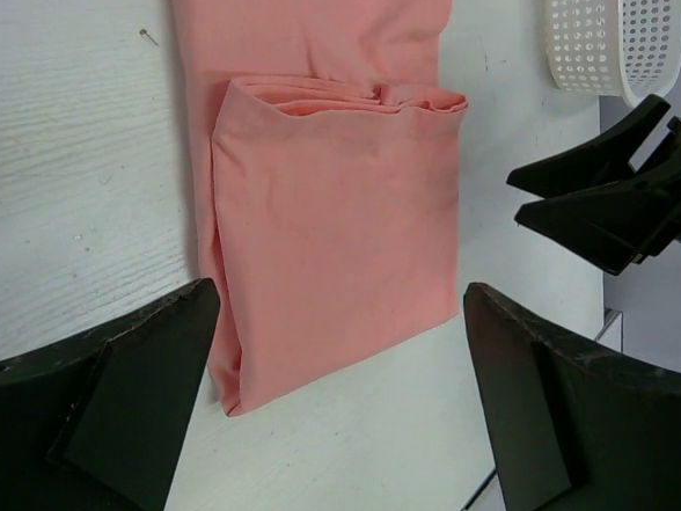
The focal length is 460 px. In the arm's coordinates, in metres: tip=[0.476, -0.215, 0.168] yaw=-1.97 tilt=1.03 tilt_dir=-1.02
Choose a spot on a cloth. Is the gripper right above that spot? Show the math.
Cloth: at (323, 125)
Where the gripper would land: (168, 250)
Offset right in the picture ≈ 0.085 m
Offset up in the picture ≈ 0.072 m
Picture right, in the arm's axes = (cos(yaw), sin(yaw)) = (cos(-1.97), sin(-1.97)) = (-0.389, -0.921)
Picture up, in the arm's axes = (-sin(yaw), cos(yaw)) = (0.921, -0.389)
Move = offset right * picture right + offset up * picture up = 0.085 * (-0.389, -0.921) + 0.072 * (0.921, -0.389) = (0.033, -0.106) m
Goal = tip + move = (0.476, -0.215) + (0.033, -0.106) = (0.509, -0.321) m
Length of the move = sqrt(0.033^2 + (-0.106)^2) = 0.111 m
Lined up (within 0.02 m)? 0.111 >= 0.02, so no
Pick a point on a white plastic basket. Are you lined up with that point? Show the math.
White plastic basket: at (616, 11)
Where the gripper would land: (168, 250)
Offset right in the picture ≈ 0.396 m
Offset up in the picture ≈ 0.203 m
Picture right, in the arm's axes = (cos(yaw), sin(yaw)) = (cos(-1.97), sin(-1.97)) = (-0.389, -0.921)
Picture up, in the arm's axes = (-sin(yaw), cos(yaw)) = (0.921, -0.389)
Move = offset right * picture right + offset up * picture up = 0.396 * (-0.389, -0.921) + 0.203 * (0.921, -0.389) = (0.033, -0.444) m
Goal = tip + move = (0.476, -0.215) + (0.033, -0.444) = (0.509, -0.659) m
Length of the move = sqrt(0.033^2 + (-0.444)^2) = 0.445 m
Lined up (within 0.02 m)? 0.445 >= 0.02, so no
